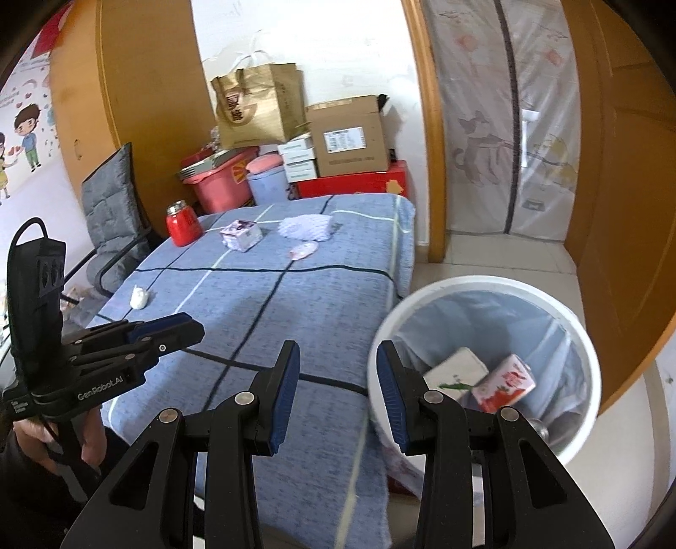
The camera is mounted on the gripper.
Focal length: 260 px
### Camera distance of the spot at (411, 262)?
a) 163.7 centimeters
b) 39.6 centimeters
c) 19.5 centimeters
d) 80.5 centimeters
b

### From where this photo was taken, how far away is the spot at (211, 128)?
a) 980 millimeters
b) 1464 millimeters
a

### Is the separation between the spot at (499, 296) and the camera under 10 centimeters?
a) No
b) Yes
a

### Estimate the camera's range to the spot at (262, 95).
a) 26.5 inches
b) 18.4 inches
a

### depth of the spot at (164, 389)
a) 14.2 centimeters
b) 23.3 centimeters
b

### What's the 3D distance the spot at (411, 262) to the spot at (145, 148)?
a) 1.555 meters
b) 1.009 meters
b

